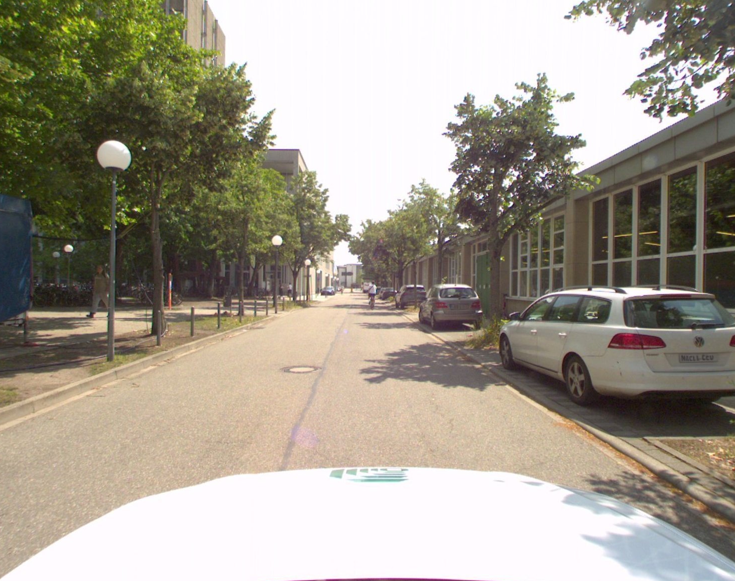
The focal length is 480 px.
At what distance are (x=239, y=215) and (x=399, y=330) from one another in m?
8.79

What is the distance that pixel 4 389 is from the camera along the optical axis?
619 centimetres

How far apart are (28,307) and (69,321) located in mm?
6114

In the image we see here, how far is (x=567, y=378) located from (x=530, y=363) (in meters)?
1.28

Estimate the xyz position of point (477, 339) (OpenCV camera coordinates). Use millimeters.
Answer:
(2822, 1227, 12414)

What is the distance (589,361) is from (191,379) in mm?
5741

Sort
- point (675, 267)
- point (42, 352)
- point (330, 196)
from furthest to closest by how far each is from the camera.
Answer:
point (330, 196), point (675, 267), point (42, 352)

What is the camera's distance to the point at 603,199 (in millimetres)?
14927

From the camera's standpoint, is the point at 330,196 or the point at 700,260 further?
the point at 330,196

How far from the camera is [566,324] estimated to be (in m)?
6.53

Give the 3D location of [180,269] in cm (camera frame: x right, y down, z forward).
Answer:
(-2086, -241, 5400)

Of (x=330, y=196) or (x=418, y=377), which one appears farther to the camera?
(x=330, y=196)

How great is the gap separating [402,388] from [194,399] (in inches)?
114

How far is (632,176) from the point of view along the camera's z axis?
456 inches

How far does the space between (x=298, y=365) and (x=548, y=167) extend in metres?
7.61

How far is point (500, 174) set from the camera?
12.3m

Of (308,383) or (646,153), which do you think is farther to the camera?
(646,153)

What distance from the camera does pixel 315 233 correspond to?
3621 centimetres

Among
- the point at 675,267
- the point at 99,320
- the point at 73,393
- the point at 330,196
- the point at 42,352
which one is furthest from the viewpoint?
the point at 330,196

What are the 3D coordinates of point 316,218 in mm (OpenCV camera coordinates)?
(-4156, -5877, 39918)

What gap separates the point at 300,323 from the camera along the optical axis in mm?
19017

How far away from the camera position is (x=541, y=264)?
737 inches

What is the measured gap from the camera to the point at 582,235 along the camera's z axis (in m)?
14.7
